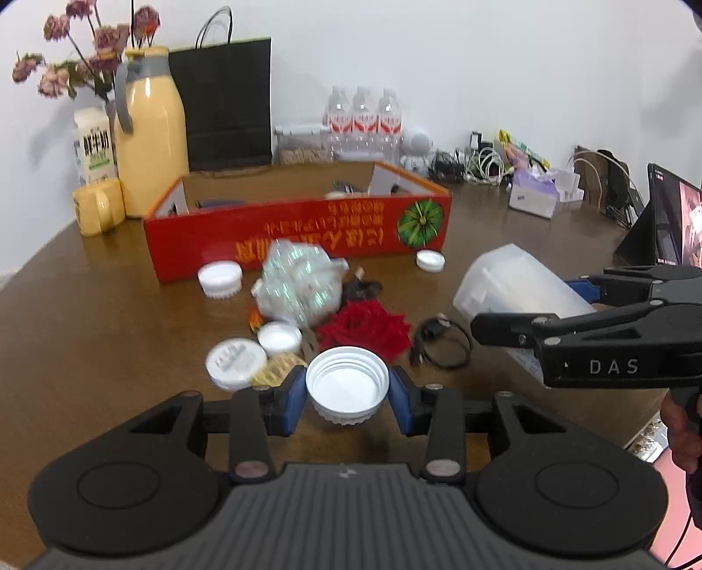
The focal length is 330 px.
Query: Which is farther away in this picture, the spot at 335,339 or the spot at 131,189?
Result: spot at 131,189
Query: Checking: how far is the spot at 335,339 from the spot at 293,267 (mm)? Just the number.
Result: 59
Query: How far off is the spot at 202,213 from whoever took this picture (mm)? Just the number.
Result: 270
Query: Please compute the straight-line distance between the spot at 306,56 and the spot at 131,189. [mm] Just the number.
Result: 498
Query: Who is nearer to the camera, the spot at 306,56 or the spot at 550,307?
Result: spot at 550,307
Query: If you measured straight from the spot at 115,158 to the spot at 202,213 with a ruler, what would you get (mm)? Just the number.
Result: 468
